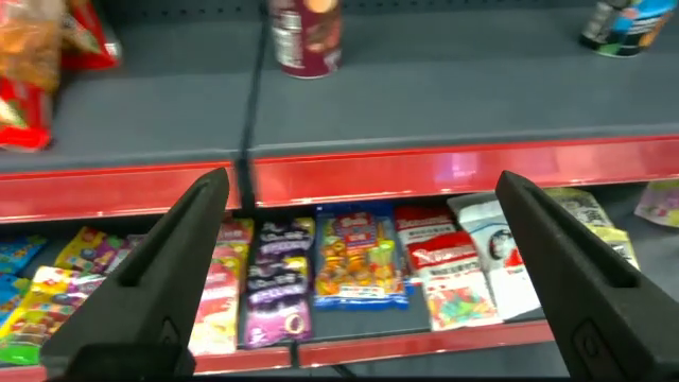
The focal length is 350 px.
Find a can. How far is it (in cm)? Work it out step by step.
Pixel: (305, 19)
Edges: (273, 39), (340, 39)
Size in pixels = 340 - 273 = 67 px
Physical size ≈ 6.8 cm
Distance = focal length × physical size / size in pixels = 350 × 6.8 / 67 = 35.5 cm
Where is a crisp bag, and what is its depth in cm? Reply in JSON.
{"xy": [19, 105], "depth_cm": 29.7}
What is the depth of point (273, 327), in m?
0.587
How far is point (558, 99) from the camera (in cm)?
33.3
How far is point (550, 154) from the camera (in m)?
0.292
